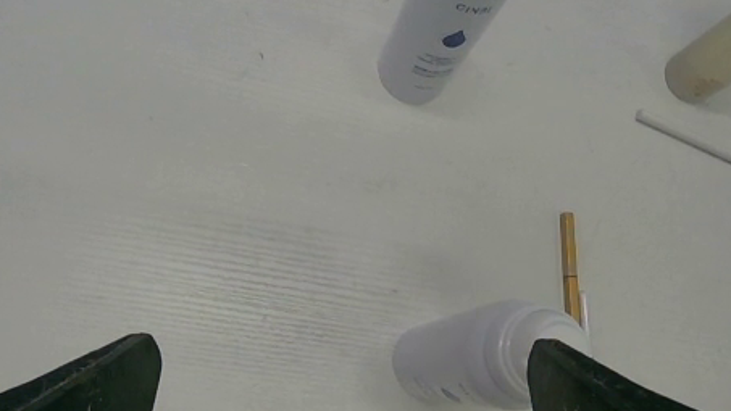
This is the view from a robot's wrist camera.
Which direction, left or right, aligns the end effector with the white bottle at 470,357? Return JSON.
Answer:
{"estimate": "right"}
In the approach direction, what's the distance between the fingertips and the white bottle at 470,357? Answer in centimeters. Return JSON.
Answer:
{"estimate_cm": 4.5}
